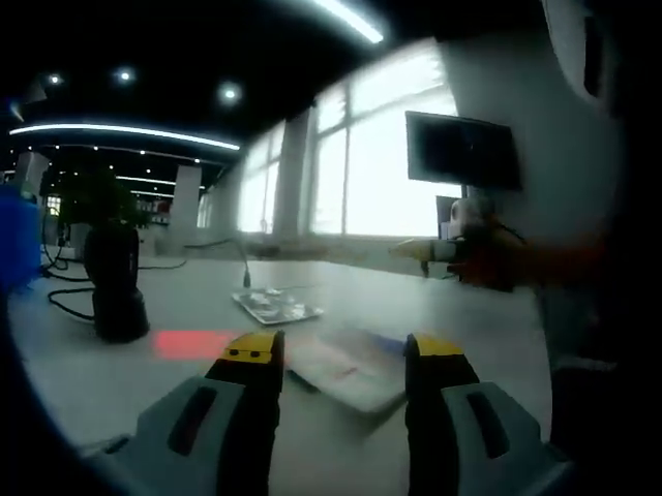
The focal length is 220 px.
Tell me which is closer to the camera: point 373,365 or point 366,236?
point 373,365

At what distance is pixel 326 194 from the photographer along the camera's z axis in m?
2.195

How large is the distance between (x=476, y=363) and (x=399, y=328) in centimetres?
15.1

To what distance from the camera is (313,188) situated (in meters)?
2.351

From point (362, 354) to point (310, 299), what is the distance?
0.850 ft

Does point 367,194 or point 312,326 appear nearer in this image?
point 312,326

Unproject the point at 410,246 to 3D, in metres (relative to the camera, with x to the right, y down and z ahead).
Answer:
(0.110, 0.002, 0.321)

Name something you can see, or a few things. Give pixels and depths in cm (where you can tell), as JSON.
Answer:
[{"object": "dark monitor", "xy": [460, 150], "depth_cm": 91.2}, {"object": "scanner", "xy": [114, 289]}]

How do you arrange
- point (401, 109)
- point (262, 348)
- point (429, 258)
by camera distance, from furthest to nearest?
point (401, 109) → point (429, 258) → point (262, 348)

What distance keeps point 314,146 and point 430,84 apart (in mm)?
1477

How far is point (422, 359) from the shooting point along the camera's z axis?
0.267 ft

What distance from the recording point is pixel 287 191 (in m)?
2.689

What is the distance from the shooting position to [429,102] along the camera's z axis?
133.2cm

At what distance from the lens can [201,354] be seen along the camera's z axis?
0.209 metres

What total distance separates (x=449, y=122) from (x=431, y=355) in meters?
1.196

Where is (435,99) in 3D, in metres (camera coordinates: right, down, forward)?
(0.755, -1.116, 1.289)

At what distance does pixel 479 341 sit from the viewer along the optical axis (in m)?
0.260

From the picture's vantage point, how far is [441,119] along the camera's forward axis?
0.908m
